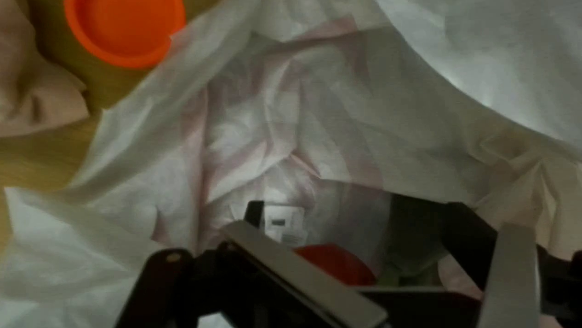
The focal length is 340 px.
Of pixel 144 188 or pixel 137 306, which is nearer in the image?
pixel 137 306

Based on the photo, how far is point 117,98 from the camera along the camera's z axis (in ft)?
0.680

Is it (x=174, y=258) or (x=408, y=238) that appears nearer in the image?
(x=174, y=258)

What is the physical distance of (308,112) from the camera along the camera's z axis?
9.08 inches

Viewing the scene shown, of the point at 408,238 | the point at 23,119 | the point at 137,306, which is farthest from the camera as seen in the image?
the point at 408,238

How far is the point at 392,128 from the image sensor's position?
9.35 inches

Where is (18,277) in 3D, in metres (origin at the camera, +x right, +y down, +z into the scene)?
(-0.153, 0.064, 0.190)

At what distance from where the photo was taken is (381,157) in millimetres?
243

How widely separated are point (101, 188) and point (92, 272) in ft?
0.166

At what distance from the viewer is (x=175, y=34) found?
16.4 centimetres

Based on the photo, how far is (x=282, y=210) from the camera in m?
0.237

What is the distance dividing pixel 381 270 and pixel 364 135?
10.2 centimetres

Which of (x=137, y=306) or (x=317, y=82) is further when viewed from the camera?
(x=317, y=82)

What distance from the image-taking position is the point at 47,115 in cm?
19.3

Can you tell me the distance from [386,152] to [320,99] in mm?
61

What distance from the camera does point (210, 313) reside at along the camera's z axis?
0.374 ft

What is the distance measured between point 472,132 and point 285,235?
0.156 metres

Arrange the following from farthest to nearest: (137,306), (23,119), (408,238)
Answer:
(408,238), (23,119), (137,306)

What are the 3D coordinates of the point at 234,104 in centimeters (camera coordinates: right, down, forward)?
(-3.7, -3.9, 22.2)

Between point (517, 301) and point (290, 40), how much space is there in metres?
0.187

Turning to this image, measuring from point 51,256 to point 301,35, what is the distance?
0.653ft

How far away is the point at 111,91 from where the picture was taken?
0.206 meters

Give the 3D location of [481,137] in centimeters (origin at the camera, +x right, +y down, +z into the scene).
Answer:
(14.2, -1.9, 25.2)
